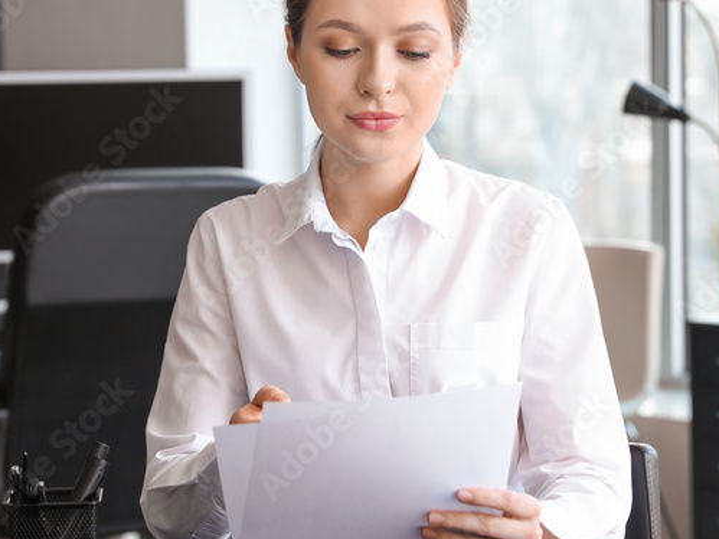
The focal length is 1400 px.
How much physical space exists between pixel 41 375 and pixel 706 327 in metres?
1.40

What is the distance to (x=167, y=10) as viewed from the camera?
4.25 meters

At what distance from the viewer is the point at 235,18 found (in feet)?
14.2

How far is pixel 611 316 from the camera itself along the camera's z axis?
10.4 ft

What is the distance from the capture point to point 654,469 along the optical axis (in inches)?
60.8

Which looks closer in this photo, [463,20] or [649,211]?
[463,20]

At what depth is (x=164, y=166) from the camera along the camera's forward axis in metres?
3.64

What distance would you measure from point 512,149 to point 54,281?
1.89 meters

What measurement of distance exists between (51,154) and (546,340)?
2.42 meters

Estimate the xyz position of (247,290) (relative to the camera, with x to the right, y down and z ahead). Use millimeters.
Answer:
(-128, 24, 1612)

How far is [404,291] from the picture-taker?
62.6 inches

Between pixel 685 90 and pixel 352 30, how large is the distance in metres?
2.30

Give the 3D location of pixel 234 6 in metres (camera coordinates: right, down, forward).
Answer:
(-0.39, -0.81, 4.32)

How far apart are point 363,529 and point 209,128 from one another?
2.42 metres

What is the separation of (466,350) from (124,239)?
1061 mm

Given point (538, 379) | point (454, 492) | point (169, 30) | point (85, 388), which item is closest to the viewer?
point (454, 492)

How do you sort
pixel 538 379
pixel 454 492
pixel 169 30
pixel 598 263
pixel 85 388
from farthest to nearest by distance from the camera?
pixel 169 30 > pixel 598 263 > pixel 85 388 > pixel 538 379 > pixel 454 492

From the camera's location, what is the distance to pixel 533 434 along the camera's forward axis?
60.8 inches

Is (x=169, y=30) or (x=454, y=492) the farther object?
(x=169, y=30)

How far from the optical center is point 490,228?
1.62 metres

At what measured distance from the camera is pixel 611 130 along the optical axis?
3752 millimetres

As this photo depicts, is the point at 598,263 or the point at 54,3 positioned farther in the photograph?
the point at 54,3

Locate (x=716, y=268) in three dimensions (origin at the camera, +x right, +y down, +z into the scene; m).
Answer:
(0.93, 0.00, 3.60)
